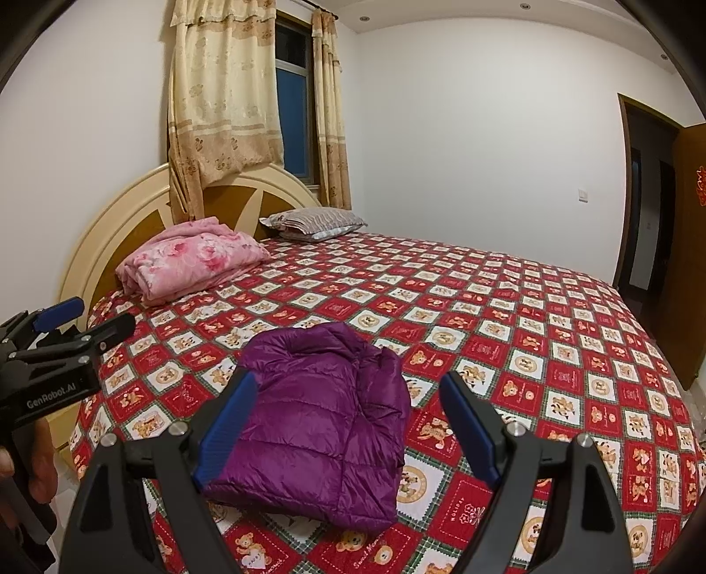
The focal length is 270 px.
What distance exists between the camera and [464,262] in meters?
1.130

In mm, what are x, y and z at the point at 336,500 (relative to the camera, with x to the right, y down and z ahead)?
(-8, 186, 204)

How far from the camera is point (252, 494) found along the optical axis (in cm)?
19.6

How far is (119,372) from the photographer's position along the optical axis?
1.390 ft

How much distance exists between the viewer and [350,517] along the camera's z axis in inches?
7.70

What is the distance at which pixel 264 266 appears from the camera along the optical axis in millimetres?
1082

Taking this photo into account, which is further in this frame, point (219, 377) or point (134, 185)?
point (134, 185)

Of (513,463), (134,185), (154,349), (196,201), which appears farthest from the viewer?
(196,201)

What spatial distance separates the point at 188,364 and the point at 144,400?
12.8 centimetres

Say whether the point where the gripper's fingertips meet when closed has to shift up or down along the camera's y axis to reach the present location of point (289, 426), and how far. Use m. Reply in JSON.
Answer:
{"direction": "down", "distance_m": 0.099}

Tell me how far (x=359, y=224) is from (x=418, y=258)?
0.713 meters

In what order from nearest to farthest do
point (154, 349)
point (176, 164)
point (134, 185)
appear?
point (154, 349) < point (134, 185) < point (176, 164)

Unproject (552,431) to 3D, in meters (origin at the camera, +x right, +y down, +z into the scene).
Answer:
(0.328, 0.204, 0.294)

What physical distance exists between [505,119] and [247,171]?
197.8 cm

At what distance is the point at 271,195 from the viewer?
155.8 centimetres

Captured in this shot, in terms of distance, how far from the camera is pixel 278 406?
297 mm

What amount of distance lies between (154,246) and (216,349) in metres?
0.614

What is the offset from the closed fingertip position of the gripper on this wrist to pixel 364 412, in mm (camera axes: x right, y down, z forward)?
(23, 100, 185)

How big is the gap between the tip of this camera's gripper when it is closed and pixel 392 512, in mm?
194

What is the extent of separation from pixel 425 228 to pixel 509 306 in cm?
169.7

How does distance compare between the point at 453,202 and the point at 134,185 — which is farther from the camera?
the point at 453,202

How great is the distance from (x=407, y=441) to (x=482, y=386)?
188mm

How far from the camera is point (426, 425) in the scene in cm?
35.2

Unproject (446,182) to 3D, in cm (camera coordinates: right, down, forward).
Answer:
(85.6, -99.7, 199.7)

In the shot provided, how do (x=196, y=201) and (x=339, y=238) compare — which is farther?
(x=339, y=238)

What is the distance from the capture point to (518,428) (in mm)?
72

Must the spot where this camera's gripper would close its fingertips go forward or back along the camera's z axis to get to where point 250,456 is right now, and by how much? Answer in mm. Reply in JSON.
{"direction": "forward", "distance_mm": 103}
